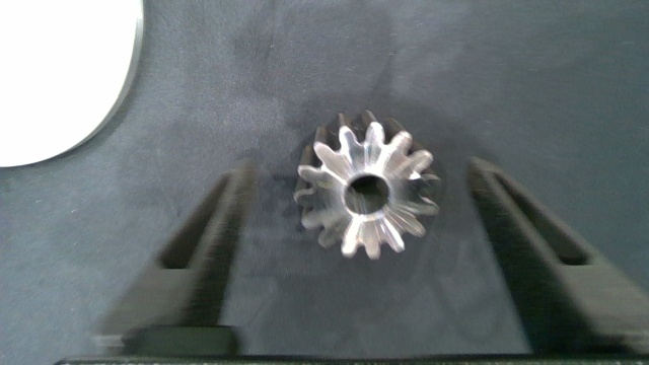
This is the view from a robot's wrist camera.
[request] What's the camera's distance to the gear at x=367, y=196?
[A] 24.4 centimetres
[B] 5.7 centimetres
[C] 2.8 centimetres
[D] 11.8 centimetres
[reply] D
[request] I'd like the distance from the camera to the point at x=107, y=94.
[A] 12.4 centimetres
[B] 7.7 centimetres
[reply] A
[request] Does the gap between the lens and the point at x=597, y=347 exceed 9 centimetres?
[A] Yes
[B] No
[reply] B
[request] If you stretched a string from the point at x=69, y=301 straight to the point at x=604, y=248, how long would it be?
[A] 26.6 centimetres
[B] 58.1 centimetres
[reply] A
